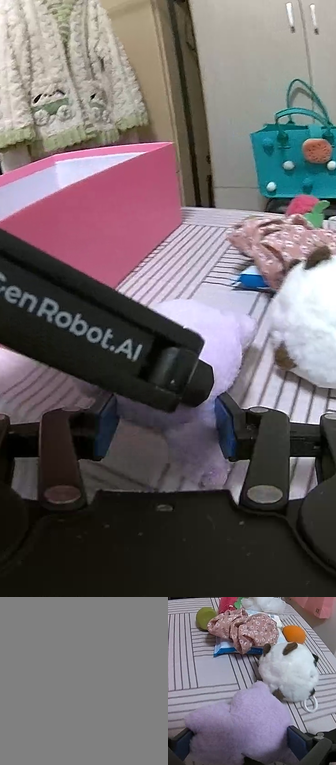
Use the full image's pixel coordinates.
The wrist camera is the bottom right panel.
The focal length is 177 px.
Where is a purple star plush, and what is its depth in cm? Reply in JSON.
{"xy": [237, 724], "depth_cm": 13.1}
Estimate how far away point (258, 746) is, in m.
0.131
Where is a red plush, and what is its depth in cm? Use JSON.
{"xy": [228, 601], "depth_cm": 29.8}
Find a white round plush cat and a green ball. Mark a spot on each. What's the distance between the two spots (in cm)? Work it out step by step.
White round plush cat: pixel (288, 674), depth ~ 19.6 cm
Green ball: pixel (204, 617), depth ~ 28.1 cm
Gap in the image plane ~ 15.6 cm
Depth gap = 28.1 - 19.6 = 8.5 cm
Total distance = sqrt(gap in the image plane**2 + depth gap**2) = sqrt(15.6**2 + 8.5**2) = 17.8 cm
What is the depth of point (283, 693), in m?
0.209
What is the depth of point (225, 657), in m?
0.271
